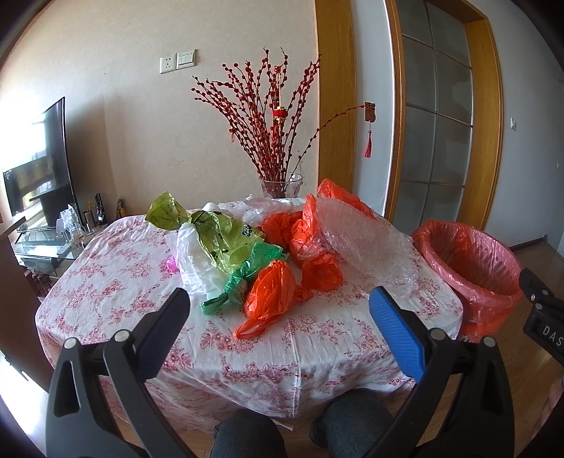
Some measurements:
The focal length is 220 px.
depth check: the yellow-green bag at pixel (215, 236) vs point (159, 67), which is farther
point (159, 67)
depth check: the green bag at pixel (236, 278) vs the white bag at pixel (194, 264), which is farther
the white bag
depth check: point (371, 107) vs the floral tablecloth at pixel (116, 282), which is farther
point (371, 107)
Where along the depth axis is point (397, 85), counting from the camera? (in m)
roughly 0.708 m
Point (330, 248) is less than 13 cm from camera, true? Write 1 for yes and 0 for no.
0
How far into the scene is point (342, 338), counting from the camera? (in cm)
roughly 20.6 cm
